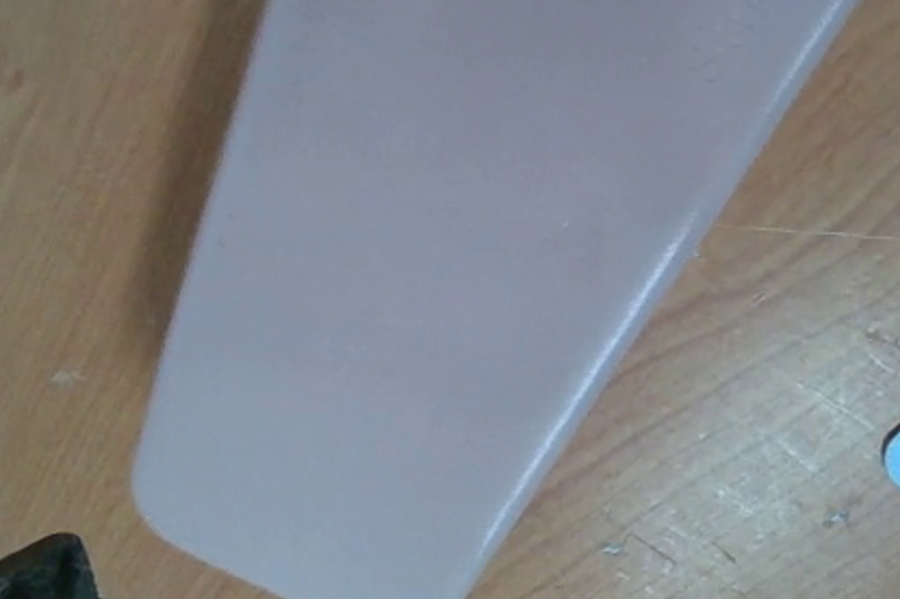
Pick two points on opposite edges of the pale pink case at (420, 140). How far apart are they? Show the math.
Real size ≈ 6.8 cm
Endpoints: (243, 84), (704, 231)
Size in the image = √((704 - 243)² + (231 - 84)²) = 484 px
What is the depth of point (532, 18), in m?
0.11
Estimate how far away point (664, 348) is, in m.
0.16
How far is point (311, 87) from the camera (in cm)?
11.7
